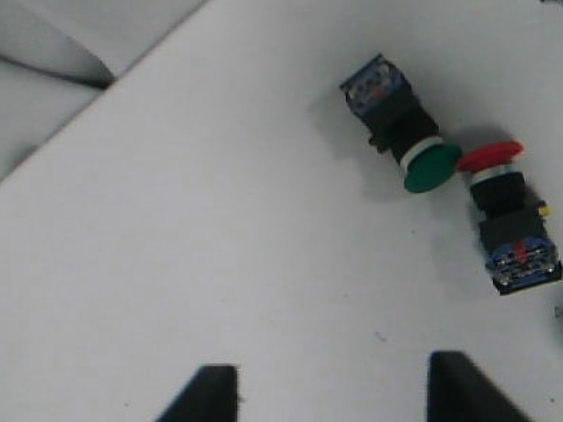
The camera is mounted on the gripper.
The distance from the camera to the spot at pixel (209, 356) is 18 inches.
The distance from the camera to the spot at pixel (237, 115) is 19 inches.
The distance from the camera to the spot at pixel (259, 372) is 17 inches.
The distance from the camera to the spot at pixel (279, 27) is 18 inches.
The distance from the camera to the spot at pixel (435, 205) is 16 inches.
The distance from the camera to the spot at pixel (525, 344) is 15 inches.
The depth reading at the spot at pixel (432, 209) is 16 inches.
